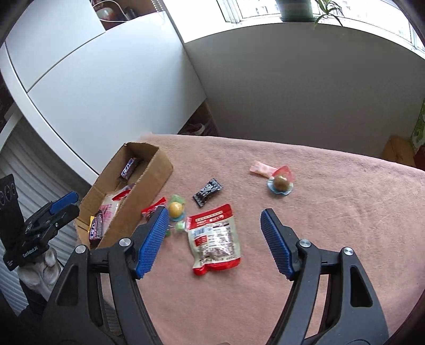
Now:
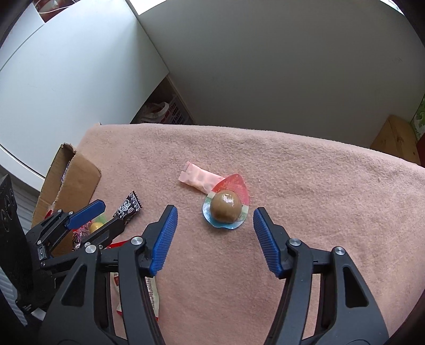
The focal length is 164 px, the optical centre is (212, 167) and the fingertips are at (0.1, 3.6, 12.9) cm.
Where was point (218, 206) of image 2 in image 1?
[278, 181]
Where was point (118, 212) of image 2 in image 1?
[200, 192]
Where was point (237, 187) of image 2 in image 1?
[286, 173]
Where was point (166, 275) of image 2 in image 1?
[243, 228]
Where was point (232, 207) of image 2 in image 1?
[286, 181]
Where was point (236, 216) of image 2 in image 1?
[287, 188]
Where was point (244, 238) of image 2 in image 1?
[292, 200]
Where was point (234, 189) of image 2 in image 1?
[285, 173]
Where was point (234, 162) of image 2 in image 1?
[282, 161]
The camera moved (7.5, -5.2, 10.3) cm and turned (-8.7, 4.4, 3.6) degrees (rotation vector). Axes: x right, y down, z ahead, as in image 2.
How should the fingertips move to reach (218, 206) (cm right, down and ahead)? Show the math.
Same point in image 1: (278, 181)
Lens distortion: small
Corrected for the turn = (278, 181) rotated by (8.7, -4.4, -3.6) degrees = (264, 152)
Shift in y = 152 - 206 = -54 px
Pixels from centre = 152 - 167 = -15 px
Depth = (focal length × move down - pixels from centre × move ahead) / shift = (164 × (-5.2) - (-15) × 10.3) / (-54) = (-852.8 - (-154.5)) / (-54) = -698.3 / (-54) = 12.9 cm
Right of the camera = (x - centre x) × depth / focal length = (218 - 212) × 12.9 / 164 = 0.5 cm
Down from the camera = (y - centre y) × depth / focal length = (206 - 167) × 12.9 / 164 = 3.1 cm
Offset = (right, down, depth) - fingertips = (0.5, 3.1, 12.9) - (0.1, 3.6, 12.9) = (0.4, -0.5, 0.0) cm
Between the fingers? yes
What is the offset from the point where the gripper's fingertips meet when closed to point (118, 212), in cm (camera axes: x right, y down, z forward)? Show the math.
Same point in image 1: (200, 192)
Lens distortion: too large to triangulate
Depth by eye ≈ 16.9 cm
Right of the camera ≈ -11.4 cm
Down from the camera ≈ 5.4 cm
Offset = (right, down, depth) - fingertips = (-11.4, 5.4, 16.9) - (0.1, 3.6, 12.9) = (-11.5, 1.8, 4.0) cm
Between the fingers? no
